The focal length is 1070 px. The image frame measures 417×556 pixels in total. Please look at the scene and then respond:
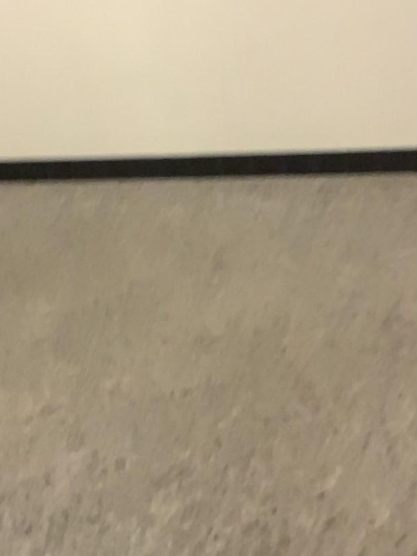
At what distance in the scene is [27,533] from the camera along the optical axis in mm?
2529

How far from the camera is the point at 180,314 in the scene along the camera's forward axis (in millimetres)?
3024

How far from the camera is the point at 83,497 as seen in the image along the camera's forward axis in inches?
102

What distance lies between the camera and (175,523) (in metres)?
2.49

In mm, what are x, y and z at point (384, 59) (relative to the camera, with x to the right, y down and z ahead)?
(503, -626, 3072)

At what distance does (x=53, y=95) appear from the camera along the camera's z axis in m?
3.33

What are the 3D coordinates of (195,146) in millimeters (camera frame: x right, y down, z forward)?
(-41, -414, 3356)

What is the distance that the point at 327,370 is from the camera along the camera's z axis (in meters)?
2.78

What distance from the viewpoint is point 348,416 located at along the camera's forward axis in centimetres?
266

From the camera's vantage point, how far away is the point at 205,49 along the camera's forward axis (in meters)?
3.14

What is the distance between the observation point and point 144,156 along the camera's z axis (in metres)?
3.42

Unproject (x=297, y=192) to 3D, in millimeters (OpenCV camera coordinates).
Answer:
(277, -269, 3361)
